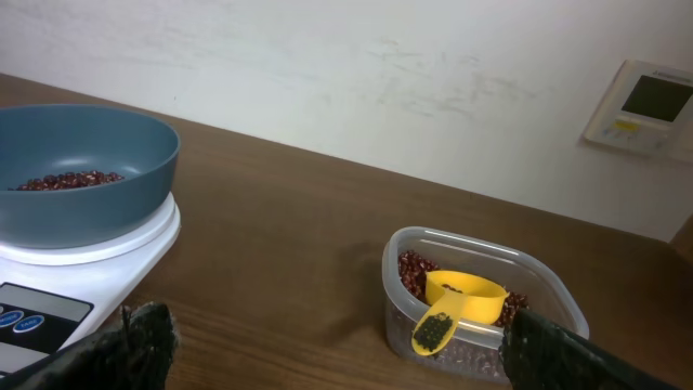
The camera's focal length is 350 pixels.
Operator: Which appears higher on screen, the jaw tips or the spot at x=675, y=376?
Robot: the jaw tips
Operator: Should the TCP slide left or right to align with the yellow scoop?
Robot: right
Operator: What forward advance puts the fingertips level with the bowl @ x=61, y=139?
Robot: 25.7 cm
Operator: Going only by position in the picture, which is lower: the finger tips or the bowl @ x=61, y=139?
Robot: the finger tips
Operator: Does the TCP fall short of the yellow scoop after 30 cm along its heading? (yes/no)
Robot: no
